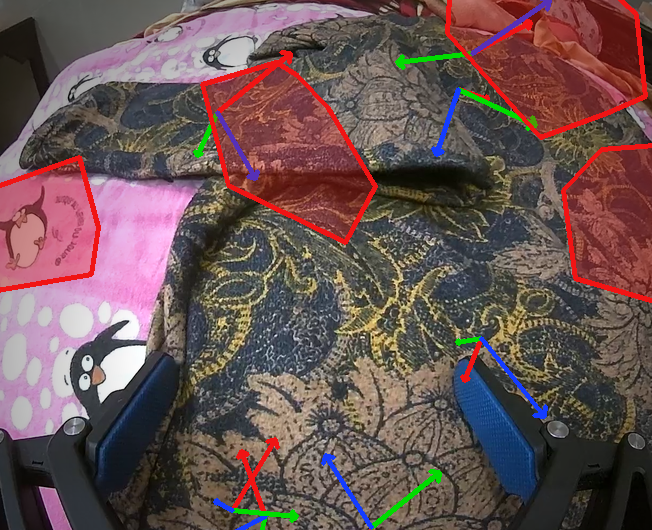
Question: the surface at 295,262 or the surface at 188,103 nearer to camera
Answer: The surface at 295,262

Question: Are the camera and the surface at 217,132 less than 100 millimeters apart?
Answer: No

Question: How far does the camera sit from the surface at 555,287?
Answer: 119 millimeters

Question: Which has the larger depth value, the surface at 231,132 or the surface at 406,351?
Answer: The surface at 231,132

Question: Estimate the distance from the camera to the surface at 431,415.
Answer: 95 millimeters

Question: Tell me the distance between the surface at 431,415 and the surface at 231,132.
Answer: 169 millimeters

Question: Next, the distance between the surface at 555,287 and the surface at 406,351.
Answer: 77 millimeters

